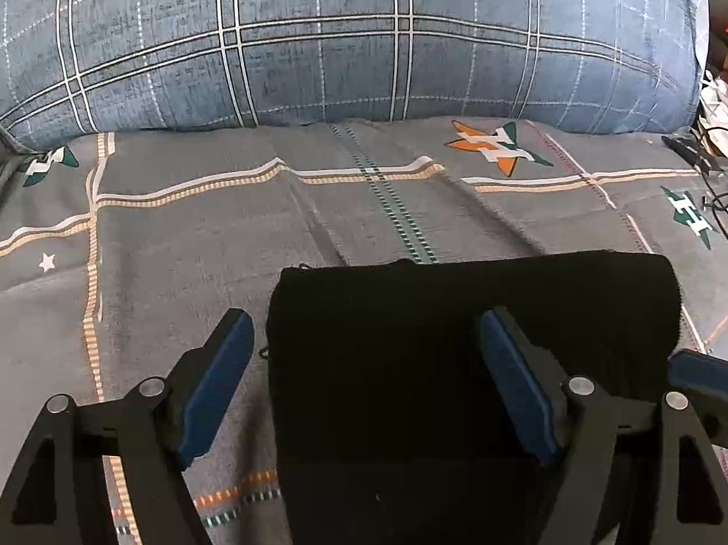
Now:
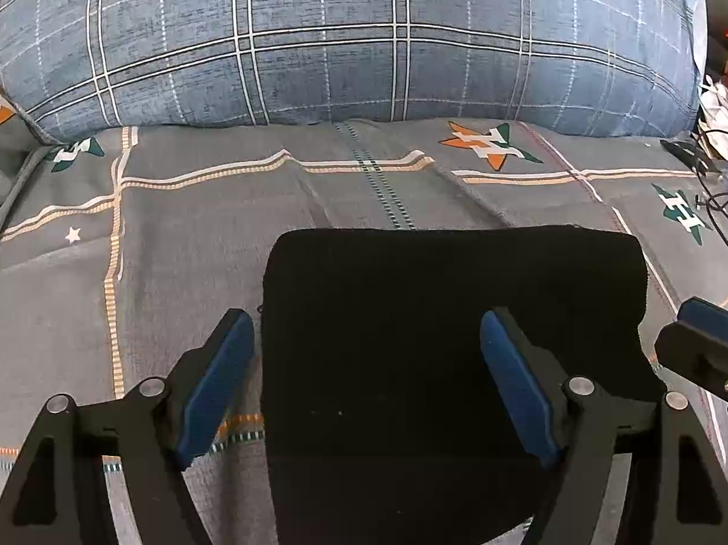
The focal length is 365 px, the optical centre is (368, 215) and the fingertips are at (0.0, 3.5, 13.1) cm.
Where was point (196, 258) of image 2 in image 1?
[184, 291]
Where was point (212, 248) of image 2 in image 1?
[201, 277]
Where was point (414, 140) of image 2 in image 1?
[418, 142]
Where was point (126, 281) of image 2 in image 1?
[106, 321]
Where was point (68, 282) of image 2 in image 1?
[44, 319]
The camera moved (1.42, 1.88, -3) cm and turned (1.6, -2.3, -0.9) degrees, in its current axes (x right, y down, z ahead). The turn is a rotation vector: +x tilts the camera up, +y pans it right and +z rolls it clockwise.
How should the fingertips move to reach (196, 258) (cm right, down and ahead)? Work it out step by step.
Same point in image 1: (184, 291)
Lens distortion: too large to triangulate
Estimated depth ≈ 21.7 cm
Right of the camera ≈ -11.1 cm
Down from the camera ≈ 2.8 cm
From the fingertips = (right, down, depth) - fingertips = (-11.1, 2.8, 21.7) - (0.0, 3.5, 13.1) = (-11.1, -0.7, 8.6) cm
Between the fingers? no
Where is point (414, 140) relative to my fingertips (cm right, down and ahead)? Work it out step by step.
Same point in image 1: (418, 142)
Lens distortion: small
With the camera's turn undone = (418, 142) rotated by (-1.6, 2.3, 0.9) degrees = (434, 153)
Disparity in x = 434 - 414 = 20 px
Pixels from centre = 434 - 368 = 66 px
Depth = (focal length * move right - pixels from centre * move ahead) / disparity = (365 * 1.42 - 66 * (-3)) / 20 = (518.3 - (-198)) / 20 = 716.3 / 20 = 35.8 cm
Right of the camera ≈ 4.6 cm
Down from the camera ≈ -7.6 cm
From the fingertips = (right, down, depth) - fingertips = (4.6, -7.6, 35.8) - (0.0, 3.5, 13.1) = (4.6, -11.1, 22.7) cm
Between the fingers? no
